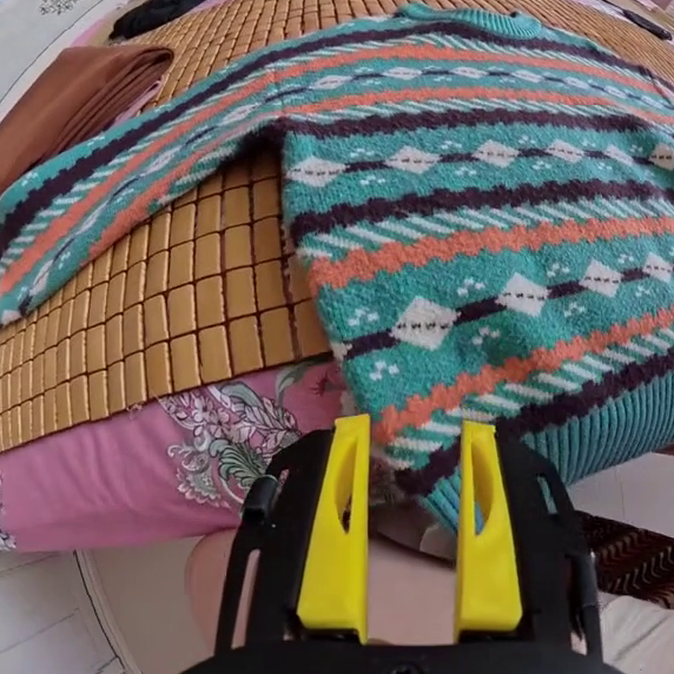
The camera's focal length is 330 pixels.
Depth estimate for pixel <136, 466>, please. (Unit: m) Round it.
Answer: It's roughly 0.22 metres from the lens.
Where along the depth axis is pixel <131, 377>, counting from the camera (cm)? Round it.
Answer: I'd estimate 23 centimetres.
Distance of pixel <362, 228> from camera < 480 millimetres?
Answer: yep
